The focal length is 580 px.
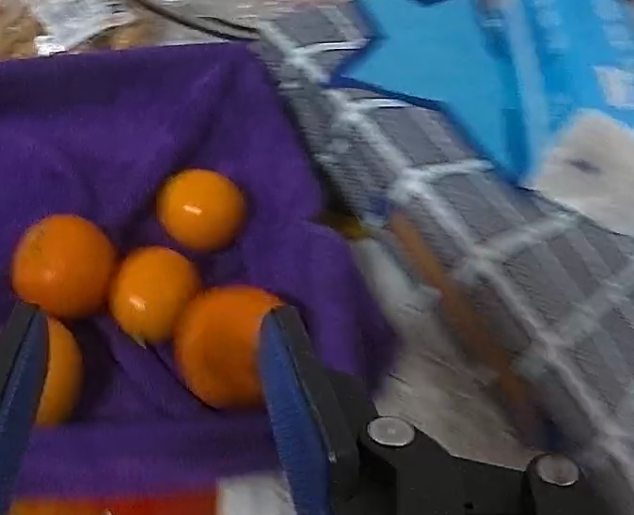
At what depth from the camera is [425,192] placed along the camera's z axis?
8.96 inches

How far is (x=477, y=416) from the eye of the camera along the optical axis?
0.737ft

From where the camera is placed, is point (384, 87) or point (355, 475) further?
point (384, 87)

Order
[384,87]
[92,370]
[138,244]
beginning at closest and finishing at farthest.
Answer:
[92,370], [138,244], [384,87]

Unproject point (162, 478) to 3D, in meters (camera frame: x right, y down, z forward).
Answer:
(-0.047, 0.075, 0.179)

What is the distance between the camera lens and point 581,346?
0.668ft

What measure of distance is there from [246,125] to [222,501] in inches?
6.71

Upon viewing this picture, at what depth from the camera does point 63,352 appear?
7.27 inches

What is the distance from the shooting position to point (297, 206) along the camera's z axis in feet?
0.76

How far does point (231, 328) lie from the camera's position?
0.19 metres

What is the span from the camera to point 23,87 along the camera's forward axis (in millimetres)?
267

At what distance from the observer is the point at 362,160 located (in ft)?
0.81

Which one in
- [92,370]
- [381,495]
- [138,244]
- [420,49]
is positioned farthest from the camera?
[420,49]

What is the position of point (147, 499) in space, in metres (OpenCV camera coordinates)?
(-0.054, 0.087, 0.187)

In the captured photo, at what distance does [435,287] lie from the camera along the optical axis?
0.774 ft

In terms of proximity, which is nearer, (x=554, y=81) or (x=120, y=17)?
(x=554, y=81)

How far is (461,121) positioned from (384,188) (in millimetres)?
67

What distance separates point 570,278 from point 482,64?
14.2cm

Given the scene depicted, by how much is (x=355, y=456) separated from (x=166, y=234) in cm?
18.2

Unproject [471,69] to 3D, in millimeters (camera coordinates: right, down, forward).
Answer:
(90, -99, 305)

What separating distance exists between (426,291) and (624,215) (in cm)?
11.6

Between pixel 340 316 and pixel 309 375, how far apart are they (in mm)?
104

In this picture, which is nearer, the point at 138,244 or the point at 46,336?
the point at 46,336
